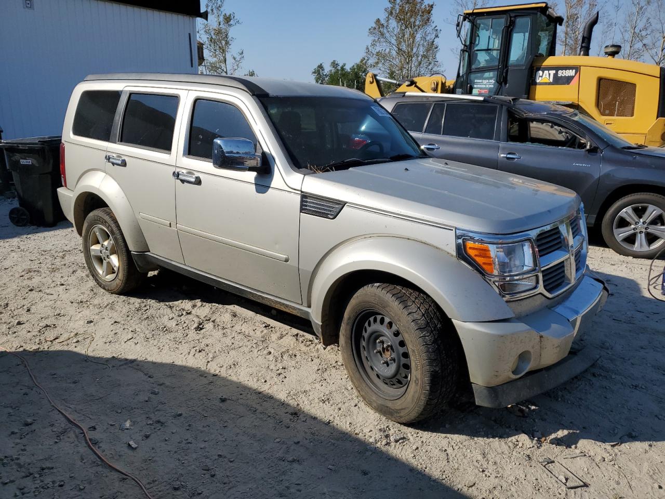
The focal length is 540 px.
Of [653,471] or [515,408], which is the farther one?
[515,408]

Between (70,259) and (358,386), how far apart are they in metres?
4.59

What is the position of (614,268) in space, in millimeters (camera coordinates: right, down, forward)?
(3320, 223, 6340)

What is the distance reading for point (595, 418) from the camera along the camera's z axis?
341 centimetres

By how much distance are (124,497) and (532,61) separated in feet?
35.9

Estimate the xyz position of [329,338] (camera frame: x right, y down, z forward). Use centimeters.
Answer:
(-2, 61, 371)

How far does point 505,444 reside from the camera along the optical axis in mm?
3178

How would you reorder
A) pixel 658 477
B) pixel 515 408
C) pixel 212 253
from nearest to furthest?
pixel 658 477
pixel 515 408
pixel 212 253

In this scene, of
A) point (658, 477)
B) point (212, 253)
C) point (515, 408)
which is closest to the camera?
point (658, 477)

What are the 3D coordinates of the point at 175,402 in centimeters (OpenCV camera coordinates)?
(-104, 101, 355)

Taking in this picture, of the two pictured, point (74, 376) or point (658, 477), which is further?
point (74, 376)

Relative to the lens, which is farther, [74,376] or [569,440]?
[74,376]

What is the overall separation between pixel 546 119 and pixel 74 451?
6.78 meters

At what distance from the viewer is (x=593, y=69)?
33.2 feet

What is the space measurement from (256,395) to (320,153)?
1.76 metres

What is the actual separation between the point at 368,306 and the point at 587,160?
5.08 m

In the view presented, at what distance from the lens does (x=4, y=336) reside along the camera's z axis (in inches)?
178

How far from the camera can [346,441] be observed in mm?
3197

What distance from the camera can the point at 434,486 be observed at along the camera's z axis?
2.83m

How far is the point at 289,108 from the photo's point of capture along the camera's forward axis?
160 inches

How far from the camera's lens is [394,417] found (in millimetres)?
3297

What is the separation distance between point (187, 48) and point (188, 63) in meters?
0.47

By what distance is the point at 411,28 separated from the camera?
920 inches
